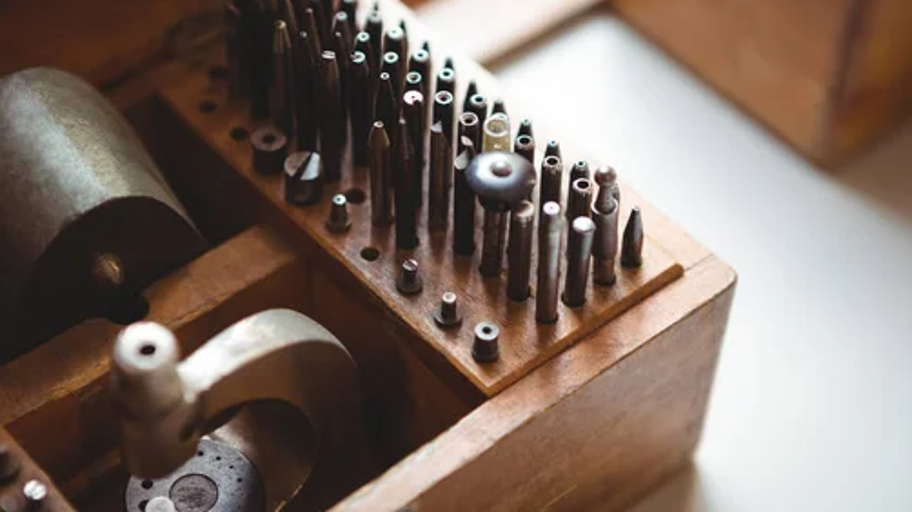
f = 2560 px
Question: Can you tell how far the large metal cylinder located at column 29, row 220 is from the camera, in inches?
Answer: about 23.7 in

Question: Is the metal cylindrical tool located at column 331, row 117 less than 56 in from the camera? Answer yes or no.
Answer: yes

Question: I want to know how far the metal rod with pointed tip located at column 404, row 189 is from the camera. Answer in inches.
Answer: about 24.3 in

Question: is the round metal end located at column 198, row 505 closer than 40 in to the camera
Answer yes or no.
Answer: yes

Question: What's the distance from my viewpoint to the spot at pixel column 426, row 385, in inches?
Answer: about 24.4 in

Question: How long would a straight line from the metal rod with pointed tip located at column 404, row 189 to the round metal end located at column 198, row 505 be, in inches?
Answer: about 3.6 in

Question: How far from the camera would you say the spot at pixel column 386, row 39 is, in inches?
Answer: about 25.2 in

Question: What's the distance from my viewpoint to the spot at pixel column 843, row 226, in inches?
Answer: about 28.7 in

